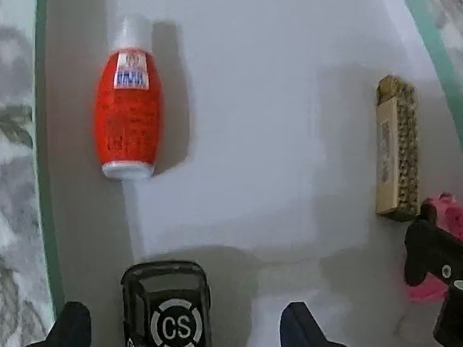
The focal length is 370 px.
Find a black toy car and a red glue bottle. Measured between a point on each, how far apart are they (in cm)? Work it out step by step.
Black toy car: pixel (165, 296), depth ≈ 12.3 cm
Red glue bottle: pixel (128, 104), depth ≈ 13.9 cm
Difference in the image plane ≈ 7.1 cm
Depth difference = 13.9 - 12.3 = 1.6 cm
Straight-line distance = √(difference in the image plane² + depth difference²) = √(7.1² + 1.6²) = 7.3 cm
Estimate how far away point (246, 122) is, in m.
0.17
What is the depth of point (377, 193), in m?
0.18
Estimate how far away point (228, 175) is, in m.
0.16
